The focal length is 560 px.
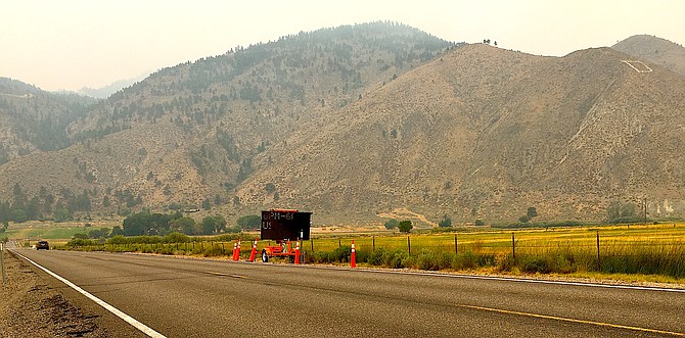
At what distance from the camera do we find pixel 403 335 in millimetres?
8367

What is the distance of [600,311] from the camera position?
9.92 meters

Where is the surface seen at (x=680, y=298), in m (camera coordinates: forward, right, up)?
(11.40, 6.86, -2.64)

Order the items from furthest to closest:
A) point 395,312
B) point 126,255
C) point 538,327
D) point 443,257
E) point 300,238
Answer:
point 126,255, point 300,238, point 443,257, point 395,312, point 538,327

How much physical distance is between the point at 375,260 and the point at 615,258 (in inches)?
450

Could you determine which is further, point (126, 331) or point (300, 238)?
point (300, 238)

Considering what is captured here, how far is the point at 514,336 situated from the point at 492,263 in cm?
1541

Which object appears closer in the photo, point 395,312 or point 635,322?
point 635,322

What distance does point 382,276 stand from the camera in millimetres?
19062

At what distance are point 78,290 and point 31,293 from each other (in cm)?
155

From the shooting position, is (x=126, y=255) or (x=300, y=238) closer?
(x=300, y=238)

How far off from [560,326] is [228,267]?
2070 centimetres

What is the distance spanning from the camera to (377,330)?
8852mm

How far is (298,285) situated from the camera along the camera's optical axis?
1628 centimetres

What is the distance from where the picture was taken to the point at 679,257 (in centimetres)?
1794

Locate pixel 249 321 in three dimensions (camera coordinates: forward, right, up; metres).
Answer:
(10.20, -1.68, -2.77)

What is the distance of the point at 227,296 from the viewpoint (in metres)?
14.0

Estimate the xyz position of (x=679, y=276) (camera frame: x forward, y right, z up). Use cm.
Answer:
(1717, 1030, -328)

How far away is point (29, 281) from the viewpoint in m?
22.9

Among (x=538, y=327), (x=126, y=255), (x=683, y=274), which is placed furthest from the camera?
(x=126, y=255)

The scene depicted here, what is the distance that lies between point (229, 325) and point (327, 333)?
81.8 inches

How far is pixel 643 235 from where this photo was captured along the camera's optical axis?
188 feet

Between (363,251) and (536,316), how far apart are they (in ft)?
67.7
